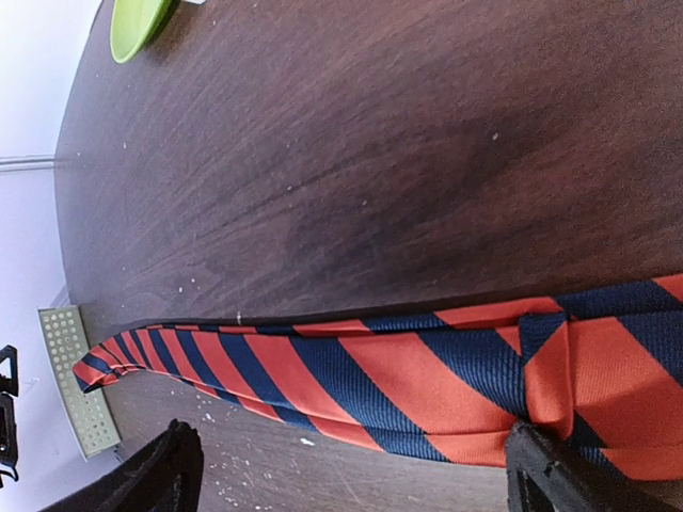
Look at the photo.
Which side of the image, left or right, is nearer to the green plate at pixel x=136, y=20?
A. right
B. left
Answer: B
Would cropping away the left half of the photo leave the part of the green plate at pixel x=136, y=20 in it?
A. no
B. yes
Answer: A
